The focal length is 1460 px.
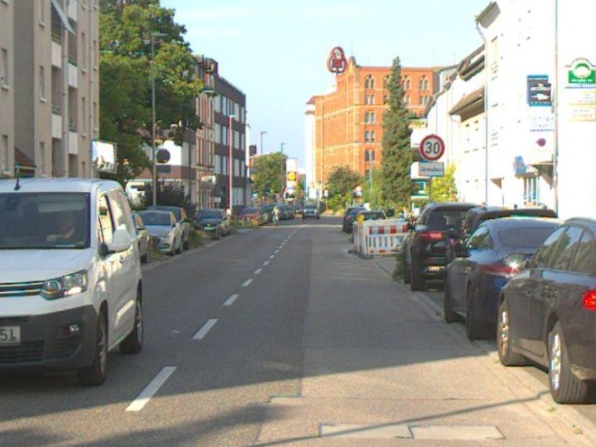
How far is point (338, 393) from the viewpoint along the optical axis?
39.3 feet

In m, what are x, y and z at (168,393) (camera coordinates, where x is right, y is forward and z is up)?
(-1.08, 12.11, -1.34)

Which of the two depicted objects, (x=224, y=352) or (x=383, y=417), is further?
(x=224, y=352)

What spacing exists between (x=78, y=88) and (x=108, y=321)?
5261 centimetres

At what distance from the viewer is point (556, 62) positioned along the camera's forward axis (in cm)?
4528

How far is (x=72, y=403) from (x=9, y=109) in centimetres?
3946

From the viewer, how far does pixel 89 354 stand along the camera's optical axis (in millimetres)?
12687

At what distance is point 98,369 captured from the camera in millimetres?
13028

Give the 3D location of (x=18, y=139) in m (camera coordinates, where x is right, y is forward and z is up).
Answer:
(-10.35, 54.35, 2.98)

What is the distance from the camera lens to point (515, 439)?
9720 mm

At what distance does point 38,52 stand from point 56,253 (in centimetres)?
4320

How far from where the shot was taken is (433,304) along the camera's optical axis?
76.4ft

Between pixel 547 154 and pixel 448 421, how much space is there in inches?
1474

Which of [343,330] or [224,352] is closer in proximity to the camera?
[224,352]

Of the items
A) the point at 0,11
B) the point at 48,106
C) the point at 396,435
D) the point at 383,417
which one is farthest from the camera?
the point at 48,106

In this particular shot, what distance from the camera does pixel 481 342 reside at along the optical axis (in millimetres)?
16694

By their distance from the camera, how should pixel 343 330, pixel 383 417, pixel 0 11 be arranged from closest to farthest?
pixel 383 417
pixel 343 330
pixel 0 11

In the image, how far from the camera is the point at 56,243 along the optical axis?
13082 millimetres

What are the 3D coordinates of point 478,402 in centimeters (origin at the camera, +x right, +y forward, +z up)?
(144, 1156, -136)

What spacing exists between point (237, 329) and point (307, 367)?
431 cm

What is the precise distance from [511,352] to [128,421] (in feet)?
16.4

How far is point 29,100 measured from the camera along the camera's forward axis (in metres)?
54.4

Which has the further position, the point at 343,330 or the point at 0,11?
the point at 0,11
